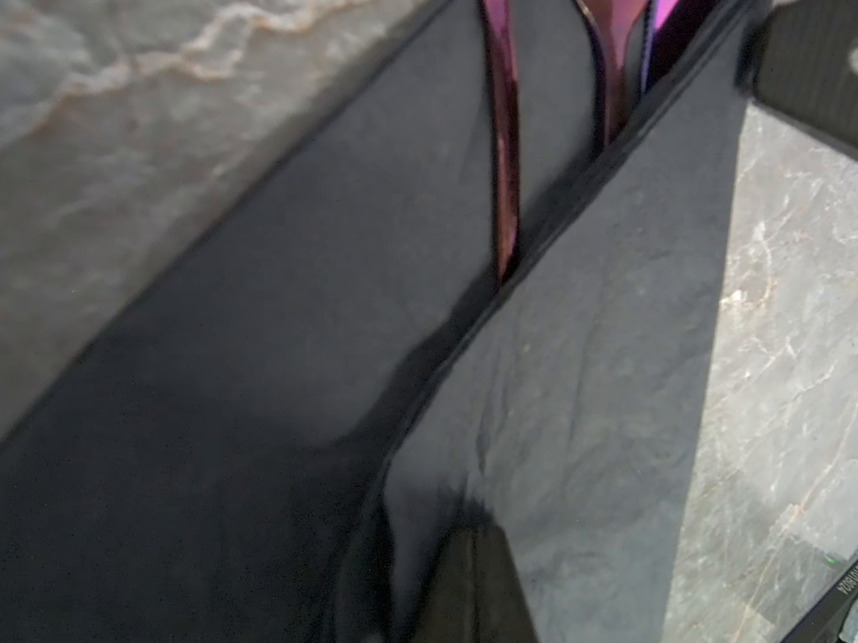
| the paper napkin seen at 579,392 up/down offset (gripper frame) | Up: 0.026 metres. |
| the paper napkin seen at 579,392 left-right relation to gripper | Right. |
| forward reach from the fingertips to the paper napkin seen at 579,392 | 0.018 metres. |
